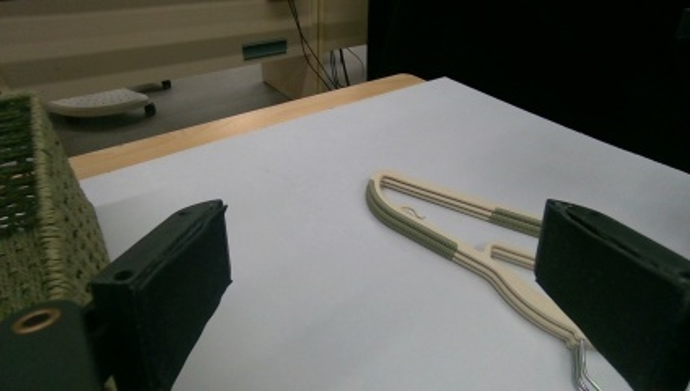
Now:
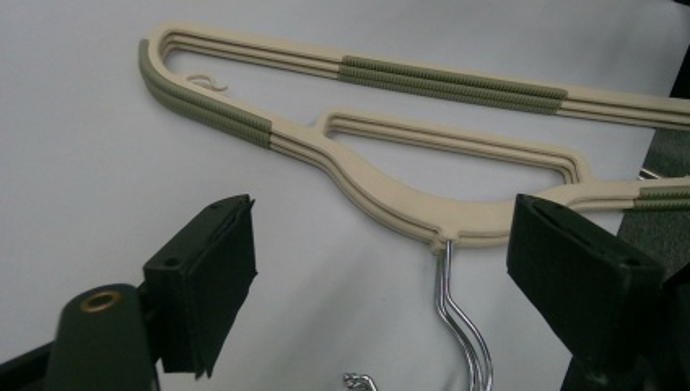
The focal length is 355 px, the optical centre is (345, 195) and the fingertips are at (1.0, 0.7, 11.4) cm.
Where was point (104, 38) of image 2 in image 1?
[340, 173]
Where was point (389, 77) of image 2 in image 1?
[525, 225]
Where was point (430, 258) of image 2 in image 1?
[566, 351]
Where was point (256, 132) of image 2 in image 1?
[446, 249]
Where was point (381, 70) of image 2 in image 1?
[520, 220]
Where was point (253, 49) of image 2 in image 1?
[437, 195]
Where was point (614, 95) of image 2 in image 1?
out of view
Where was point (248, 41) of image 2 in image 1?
[434, 189]
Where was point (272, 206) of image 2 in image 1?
[454, 302]
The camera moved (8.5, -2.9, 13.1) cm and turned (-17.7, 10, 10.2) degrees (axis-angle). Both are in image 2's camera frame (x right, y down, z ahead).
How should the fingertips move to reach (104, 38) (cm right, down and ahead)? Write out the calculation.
Match in image 1: (340, 173)
Lens distortion: small
With the camera's turn undone = (340, 173) rotated by (17.7, -10, -10.2) degrees = (260, 63)
Disparity in x = 260 - 104 = 156 px
Pixels from centre = 260 - 345 = -85 px
Depth = (focal length × move right - pixels from centre × move ahead) / disparity = (355 × 8.5 - (-85) × 13.1) / 156 = (3017.5 - (-1113.5)) / 156 = 4131 / 156 = 26.5 cm
Right of the camera ≈ -18.2 cm
Down from the camera ≈ -11.9 cm
Offset = (right, down, depth) - fingertips = (-18.2, -11.9, 26.5) - (1.0, 0.7, 11.4) = (-19.2, -12.6, 15.1) cm
Between the fingers? no
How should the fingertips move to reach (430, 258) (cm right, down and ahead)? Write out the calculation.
Match in image 1: (566, 351)
Lens distortion: small
With the camera's turn undone = (566, 351) rotated by (17.7, -10, -10.2) degrees = (488, 196)
Disparity in y = 196 - 258 = -62 px
Pixels from centre = 196 - 195 = 1 px
Depth = (focal length × move down - pixels from centre × move ahead) / disparity = (355 × (-2.9) - 1 × 13.1) / (-62) = (-1029.5 - 13.1) / (-62) = -1042.6 / (-62) = 16.8 cm
Right of the camera = (x - centre x) × depth / focal length = (430 - 345) × 16.8 / 355 = 4.0 cm
Down from the camera = (y - centre y) × depth / focal length = (258 - 195) × 16.8 / 355 = 3.0 cm
Offset = (right, down, depth) - fingertips = (4.0, 3.0, 16.8) - (1.0, 0.7, 11.4) = (3.0, 2.3, 5.4) cm
Between the fingers? no
